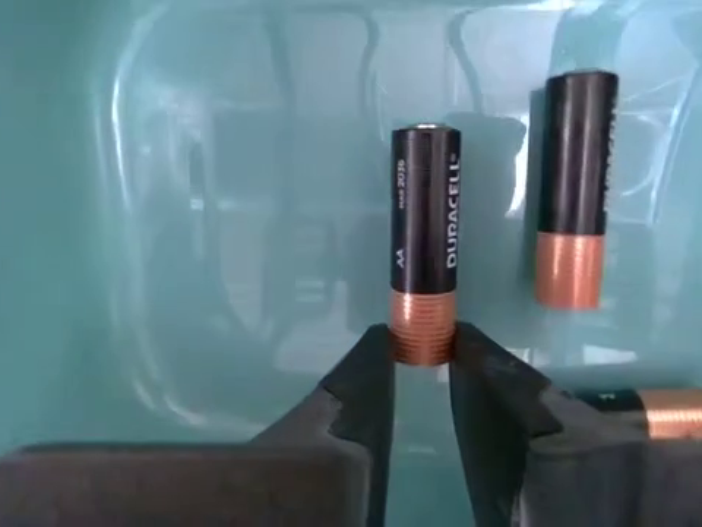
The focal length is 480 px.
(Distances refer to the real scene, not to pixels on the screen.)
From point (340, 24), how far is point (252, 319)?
0.245ft

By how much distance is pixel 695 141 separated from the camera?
0.10 m

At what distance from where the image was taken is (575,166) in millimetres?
94

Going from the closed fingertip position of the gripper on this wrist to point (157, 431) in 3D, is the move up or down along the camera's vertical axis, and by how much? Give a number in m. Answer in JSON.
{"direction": "down", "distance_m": 0.025}

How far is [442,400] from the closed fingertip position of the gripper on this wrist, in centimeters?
2.0

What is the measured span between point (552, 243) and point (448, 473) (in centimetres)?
6.4

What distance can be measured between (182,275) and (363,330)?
0.05 metres

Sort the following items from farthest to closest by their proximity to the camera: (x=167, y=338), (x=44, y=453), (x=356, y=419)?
(x=167, y=338)
(x=356, y=419)
(x=44, y=453)

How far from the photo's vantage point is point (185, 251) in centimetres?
12.4

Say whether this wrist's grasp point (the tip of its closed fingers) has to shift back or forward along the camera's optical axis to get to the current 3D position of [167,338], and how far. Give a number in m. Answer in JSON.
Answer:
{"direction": "forward", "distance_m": 0.022}

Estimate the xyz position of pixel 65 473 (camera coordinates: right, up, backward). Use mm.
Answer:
(-21, -16, -36)

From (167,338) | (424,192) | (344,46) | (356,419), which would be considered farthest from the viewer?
(167,338)

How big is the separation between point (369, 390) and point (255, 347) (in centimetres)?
5.9

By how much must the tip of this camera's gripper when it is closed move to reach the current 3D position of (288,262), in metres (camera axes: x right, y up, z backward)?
(-0.030, 0.020, -0.012)

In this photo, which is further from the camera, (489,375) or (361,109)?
(361,109)

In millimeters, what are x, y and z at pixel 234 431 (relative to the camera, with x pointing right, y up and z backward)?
(-32, -46, -131)

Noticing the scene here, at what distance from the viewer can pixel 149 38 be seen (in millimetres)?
117

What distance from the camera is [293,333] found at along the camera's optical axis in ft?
0.41

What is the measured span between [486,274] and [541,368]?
0.03 m

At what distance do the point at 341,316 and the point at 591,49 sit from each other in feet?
0.27

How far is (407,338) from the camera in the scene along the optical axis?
0.306ft

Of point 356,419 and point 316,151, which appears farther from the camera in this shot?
point 316,151

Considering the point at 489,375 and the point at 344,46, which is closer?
the point at 489,375

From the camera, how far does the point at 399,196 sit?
0.09 metres

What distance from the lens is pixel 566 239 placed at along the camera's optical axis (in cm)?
9.7

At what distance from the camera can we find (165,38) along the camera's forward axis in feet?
0.38

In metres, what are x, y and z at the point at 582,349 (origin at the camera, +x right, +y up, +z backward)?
(0.056, -0.020, -0.111)
